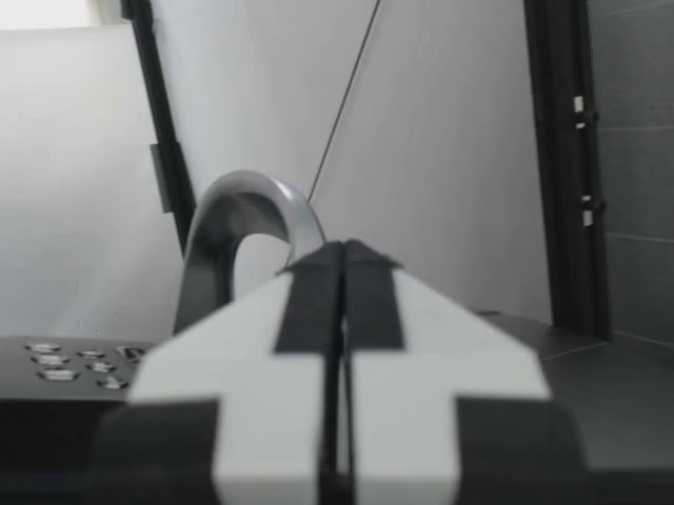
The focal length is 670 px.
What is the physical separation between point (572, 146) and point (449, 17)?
0.12 metres

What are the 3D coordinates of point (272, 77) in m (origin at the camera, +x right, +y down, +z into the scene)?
(-0.050, -0.149, 0.541)

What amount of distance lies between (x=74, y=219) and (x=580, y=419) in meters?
0.67

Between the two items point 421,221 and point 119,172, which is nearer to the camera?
point 421,221

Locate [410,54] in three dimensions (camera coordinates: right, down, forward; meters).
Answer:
(0.046, -0.126, 0.404)

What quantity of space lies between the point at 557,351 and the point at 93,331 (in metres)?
0.65

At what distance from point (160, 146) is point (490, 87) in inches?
18.49

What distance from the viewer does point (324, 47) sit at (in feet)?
1.55

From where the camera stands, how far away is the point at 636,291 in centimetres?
31.3

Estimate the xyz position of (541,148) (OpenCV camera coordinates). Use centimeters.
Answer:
(9.6, -5.2, 30.9)

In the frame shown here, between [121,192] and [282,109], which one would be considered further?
[121,192]

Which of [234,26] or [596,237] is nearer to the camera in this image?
[596,237]

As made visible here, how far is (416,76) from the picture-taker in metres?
0.40

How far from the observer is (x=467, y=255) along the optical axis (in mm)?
407

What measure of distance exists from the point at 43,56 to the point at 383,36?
462 millimetres

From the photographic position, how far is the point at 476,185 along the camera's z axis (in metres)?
0.39

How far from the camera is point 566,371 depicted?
0.26m

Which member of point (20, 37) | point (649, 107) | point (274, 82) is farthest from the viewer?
point (20, 37)

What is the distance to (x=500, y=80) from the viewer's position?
0.35 metres

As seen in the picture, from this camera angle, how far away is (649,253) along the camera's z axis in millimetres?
303

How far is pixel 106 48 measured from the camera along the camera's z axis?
2.368 feet

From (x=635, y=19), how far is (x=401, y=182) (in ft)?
0.62

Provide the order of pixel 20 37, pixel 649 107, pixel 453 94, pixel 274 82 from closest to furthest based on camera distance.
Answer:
pixel 649 107, pixel 453 94, pixel 274 82, pixel 20 37
